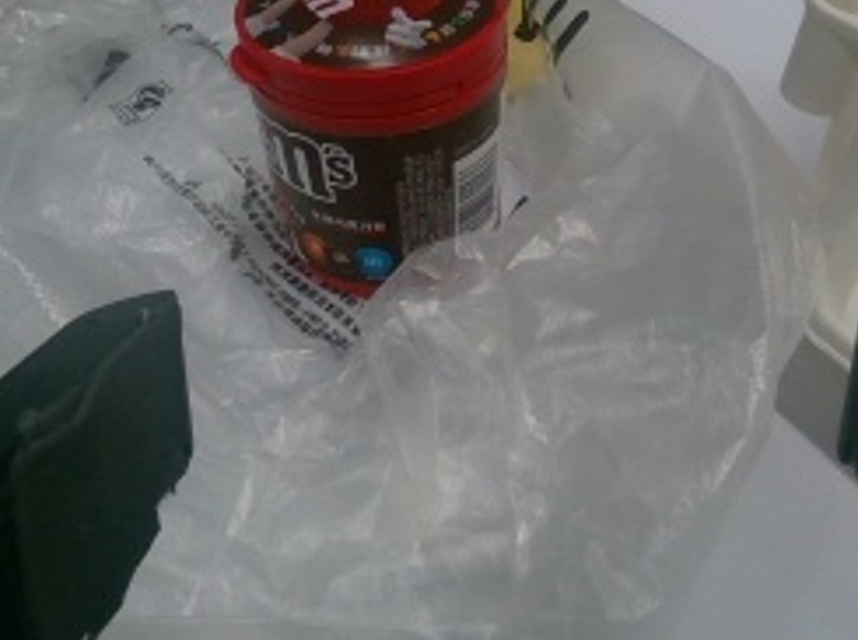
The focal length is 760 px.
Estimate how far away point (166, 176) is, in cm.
23.6
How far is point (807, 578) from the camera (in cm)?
16.0
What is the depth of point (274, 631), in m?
0.141
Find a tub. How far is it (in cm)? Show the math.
Position in the image: (383, 117)
Opposite edges: (265, 146), (505, 68)
Apparent size = sqrt((505 - 265)**2 + (146 - 68)**2) = 252 px
Real size ~ 6.0 cm
Distance = focal length * real size / apparent size = 760 * 6.0 / 252 = 18.1 cm
